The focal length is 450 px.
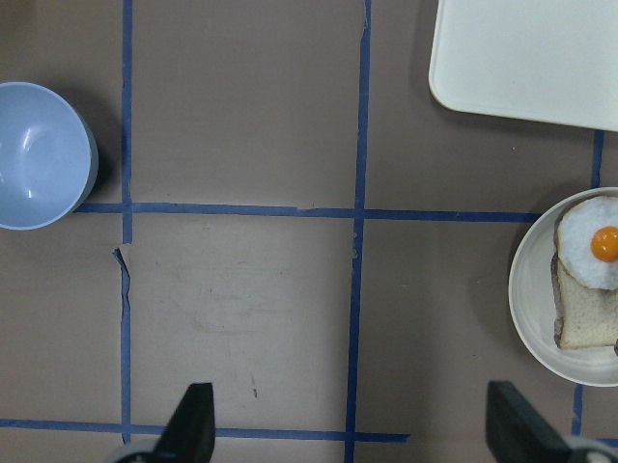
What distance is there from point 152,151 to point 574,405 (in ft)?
1.703

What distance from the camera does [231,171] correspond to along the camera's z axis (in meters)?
0.463

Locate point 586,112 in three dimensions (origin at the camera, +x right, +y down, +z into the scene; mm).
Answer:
(279, -123, 453)

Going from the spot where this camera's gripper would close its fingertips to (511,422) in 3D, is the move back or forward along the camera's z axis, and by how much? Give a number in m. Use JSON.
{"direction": "back", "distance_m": 0.033}

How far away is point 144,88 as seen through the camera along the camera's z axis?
45.7cm

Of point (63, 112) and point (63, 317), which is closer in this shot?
point (63, 112)

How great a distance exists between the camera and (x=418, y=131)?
45.8 centimetres

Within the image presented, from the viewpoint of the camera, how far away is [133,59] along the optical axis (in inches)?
17.94

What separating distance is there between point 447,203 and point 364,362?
0.189 meters

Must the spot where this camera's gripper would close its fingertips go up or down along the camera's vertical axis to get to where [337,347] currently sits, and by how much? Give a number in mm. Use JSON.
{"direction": "down", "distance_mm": 64}

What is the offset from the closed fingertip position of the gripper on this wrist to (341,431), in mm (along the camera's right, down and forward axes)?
(19, 155, 320)

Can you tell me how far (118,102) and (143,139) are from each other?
4.5cm

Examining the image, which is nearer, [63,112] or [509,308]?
[63,112]

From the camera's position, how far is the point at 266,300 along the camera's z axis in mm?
471

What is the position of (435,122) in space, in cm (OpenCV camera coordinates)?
(12.7, -11.4, 45.7)

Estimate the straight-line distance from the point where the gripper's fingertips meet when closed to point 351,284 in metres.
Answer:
0.310

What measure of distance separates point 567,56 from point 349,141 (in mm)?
235

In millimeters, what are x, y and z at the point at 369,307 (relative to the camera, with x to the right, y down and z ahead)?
(61, 78, 471)

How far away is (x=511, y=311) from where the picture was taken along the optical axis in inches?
17.32

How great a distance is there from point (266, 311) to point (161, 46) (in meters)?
0.292

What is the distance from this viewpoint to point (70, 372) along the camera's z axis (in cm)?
47.8

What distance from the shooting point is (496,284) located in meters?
0.468

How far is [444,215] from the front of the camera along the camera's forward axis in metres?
0.464

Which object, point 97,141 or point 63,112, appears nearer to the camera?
point 63,112

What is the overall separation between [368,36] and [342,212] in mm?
180
